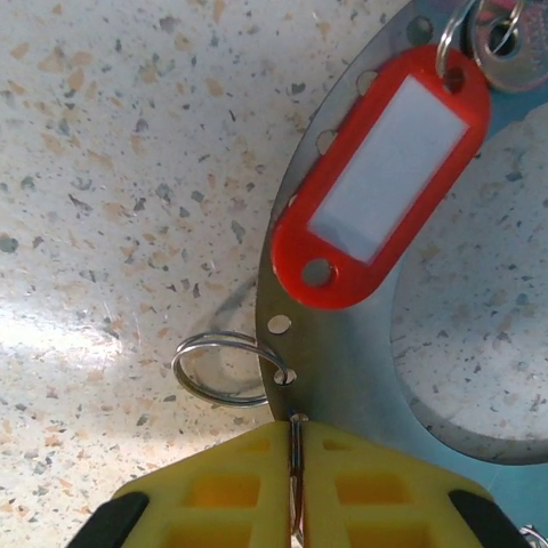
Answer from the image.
- Looking down from my wrist, is the red tag at x=379, y=183 off to my left?
A: Yes B: No
- B: No
- Is the silver key at x=517, y=55 less than 30 mm from the gripper's fingertips?
A: Yes B: No
- B: No
- Along the tool's pointing axis, how far past the tip is the red tag at x=379, y=183, in mm? Roughly is fine.
- 8 mm
